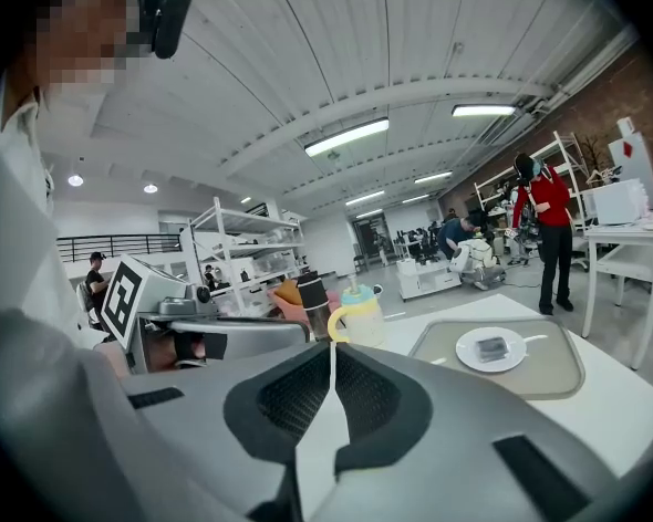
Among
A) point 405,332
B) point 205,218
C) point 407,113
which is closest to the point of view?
point 405,332

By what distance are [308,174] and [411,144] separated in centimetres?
239.3

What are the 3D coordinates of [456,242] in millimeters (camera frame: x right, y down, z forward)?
(2153, -313, 2329)

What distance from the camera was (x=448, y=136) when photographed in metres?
2.65

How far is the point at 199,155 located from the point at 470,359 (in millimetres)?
3250

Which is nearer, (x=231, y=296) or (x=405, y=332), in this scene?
(x=405, y=332)

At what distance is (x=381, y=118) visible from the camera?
6.051ft

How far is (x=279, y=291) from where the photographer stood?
6.430 feet

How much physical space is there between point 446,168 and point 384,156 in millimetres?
2387

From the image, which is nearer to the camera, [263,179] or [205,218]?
[205,218]

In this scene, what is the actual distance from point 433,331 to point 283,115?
2694mm

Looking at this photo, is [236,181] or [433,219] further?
[433,219]

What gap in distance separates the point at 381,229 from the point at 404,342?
15.531 feet

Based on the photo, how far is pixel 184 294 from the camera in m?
0.14

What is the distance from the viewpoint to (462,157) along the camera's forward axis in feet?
10.79

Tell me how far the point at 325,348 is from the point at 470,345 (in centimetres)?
46.7

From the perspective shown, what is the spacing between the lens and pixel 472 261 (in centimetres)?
186.6

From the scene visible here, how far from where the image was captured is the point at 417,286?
8.184ft

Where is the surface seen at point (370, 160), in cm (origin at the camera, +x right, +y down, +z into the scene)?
(98.5, -232.3, 346.3)

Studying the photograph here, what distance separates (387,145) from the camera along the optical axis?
2964 mm

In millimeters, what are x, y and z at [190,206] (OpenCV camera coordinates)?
(-2576, -1037, 2644)

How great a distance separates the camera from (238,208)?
369.8 cm

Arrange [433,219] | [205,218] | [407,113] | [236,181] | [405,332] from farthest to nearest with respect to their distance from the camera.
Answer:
[433,219]
[236,181]
[407,113]
[205,218]
[405,332]
